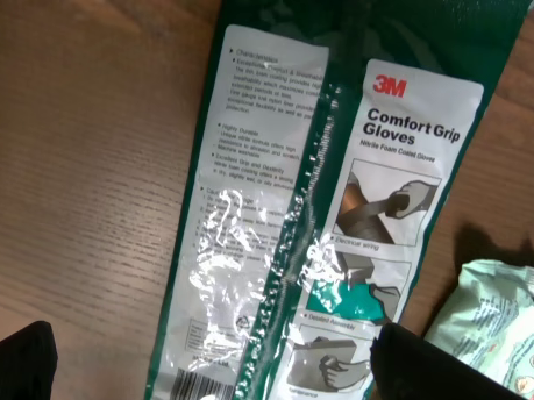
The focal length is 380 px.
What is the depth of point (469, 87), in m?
0.181
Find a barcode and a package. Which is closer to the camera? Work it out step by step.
Barcode: at (199, 395), depth ≈ 22.8 cm
Package: at (351, 81), depth ≈ 17.8 cm
Comparison: 17.8 < 22.8
Closer: package
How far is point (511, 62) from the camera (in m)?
0.185
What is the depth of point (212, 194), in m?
0.197
